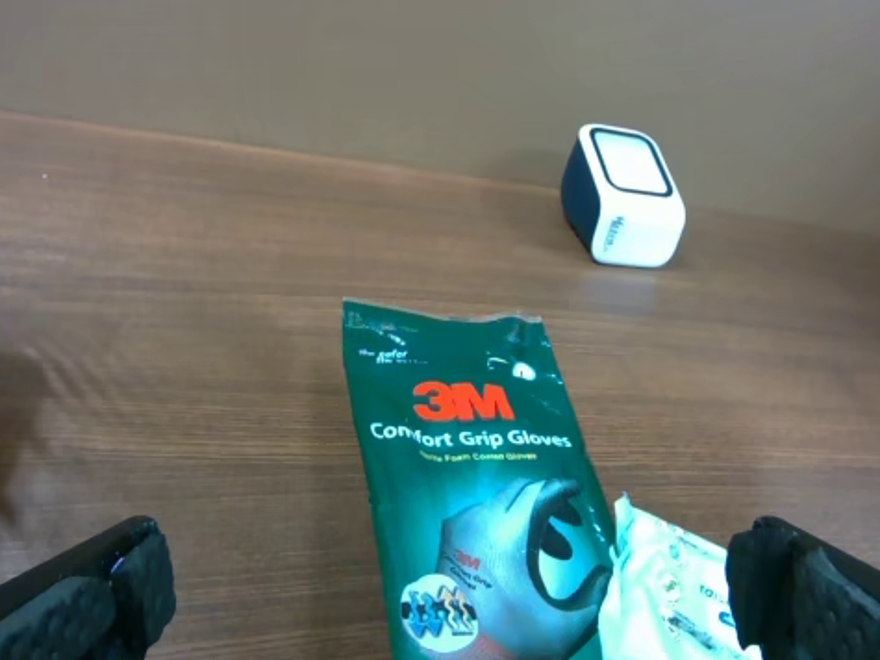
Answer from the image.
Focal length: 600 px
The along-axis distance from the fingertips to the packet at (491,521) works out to 14.1 centimetres.
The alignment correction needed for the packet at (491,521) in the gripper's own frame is 1.6 centimetres right and 12.8 centimetres down.
